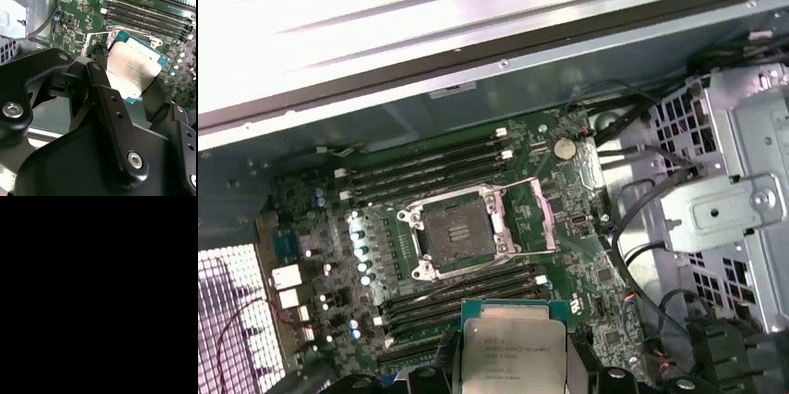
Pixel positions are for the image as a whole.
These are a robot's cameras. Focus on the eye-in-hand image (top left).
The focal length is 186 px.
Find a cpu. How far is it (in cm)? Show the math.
Location: (133, 69)
Edge pixels: (107, 52), (152, 82)
Apparent size = sqrt((152 - 107)**2 + (82 - 52)**2) = 54 px
Physical size ~ 4.6 cm
Distance from the camera = focal length * physical size / apparent size = 186 * 4.6 / 54 = 15.8 cm
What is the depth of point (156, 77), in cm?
15.6
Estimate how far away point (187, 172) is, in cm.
7.0
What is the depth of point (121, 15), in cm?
30.3
